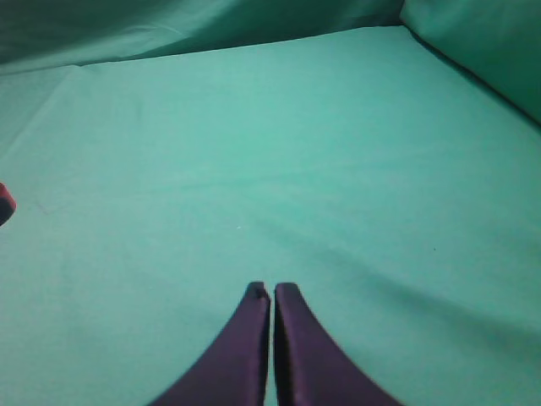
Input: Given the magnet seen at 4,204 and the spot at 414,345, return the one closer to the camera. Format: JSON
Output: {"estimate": "spot at 414,345"}
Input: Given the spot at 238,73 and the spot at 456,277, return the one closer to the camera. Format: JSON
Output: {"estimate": "spot at 456,277"}
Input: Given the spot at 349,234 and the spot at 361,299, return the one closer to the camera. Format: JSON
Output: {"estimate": "spot at 361,299"}
